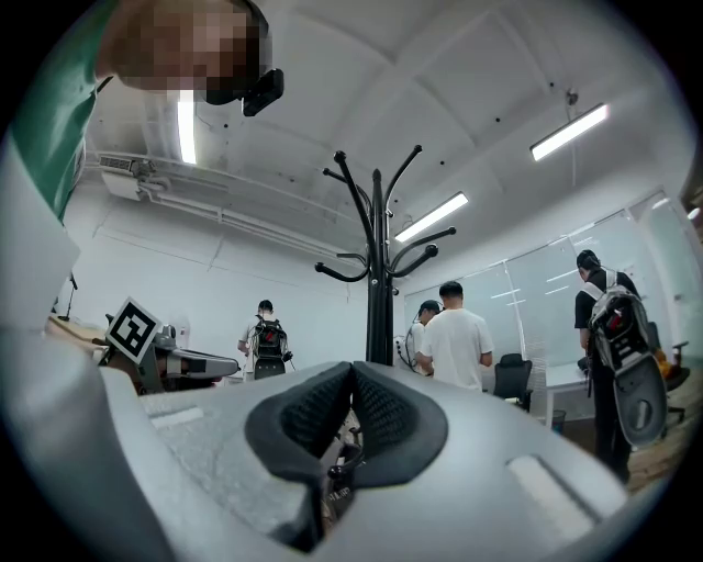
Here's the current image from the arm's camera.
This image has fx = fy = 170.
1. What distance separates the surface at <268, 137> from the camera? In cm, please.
I'd say 185.1 centimetres.
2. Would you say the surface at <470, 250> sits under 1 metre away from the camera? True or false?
false
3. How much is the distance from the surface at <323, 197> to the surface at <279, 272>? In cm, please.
approx 166.1 centimetres
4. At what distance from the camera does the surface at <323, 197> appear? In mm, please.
Close to 2999 millimetres.
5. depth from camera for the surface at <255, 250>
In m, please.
The depth is 2.589 metres.
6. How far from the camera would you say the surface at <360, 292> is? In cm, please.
353.0 centimetres from the camera.
